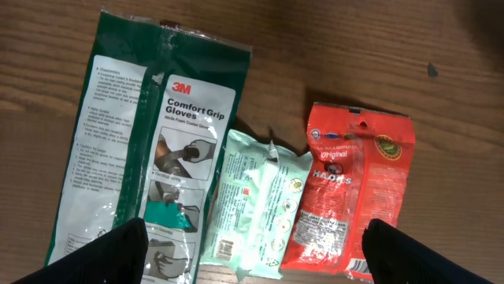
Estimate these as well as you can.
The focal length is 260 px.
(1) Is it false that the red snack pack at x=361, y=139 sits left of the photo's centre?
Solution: yes
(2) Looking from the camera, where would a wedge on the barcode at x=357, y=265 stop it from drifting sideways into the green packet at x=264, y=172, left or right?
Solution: left
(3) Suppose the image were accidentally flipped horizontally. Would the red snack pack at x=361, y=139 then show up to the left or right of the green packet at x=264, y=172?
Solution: left
